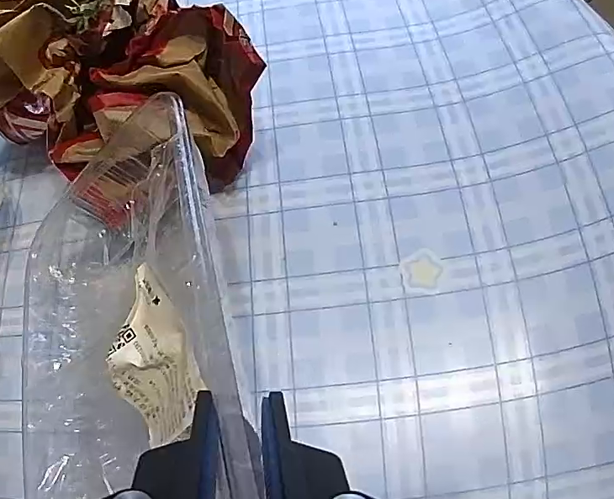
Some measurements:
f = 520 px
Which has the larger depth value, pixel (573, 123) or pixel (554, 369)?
That's pixel (573, 123).
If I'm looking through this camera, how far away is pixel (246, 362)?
22.1 cm, roughly.
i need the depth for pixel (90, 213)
Its depth is about 21.3 cm.
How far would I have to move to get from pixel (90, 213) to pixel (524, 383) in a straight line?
It comes to 20.1 cm.
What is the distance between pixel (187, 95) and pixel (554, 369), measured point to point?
Around 19.9 cm.
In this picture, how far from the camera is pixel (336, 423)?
The camera is 20.5 cm from pixel (336, 423).
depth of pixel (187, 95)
21.9 cm from the camera.
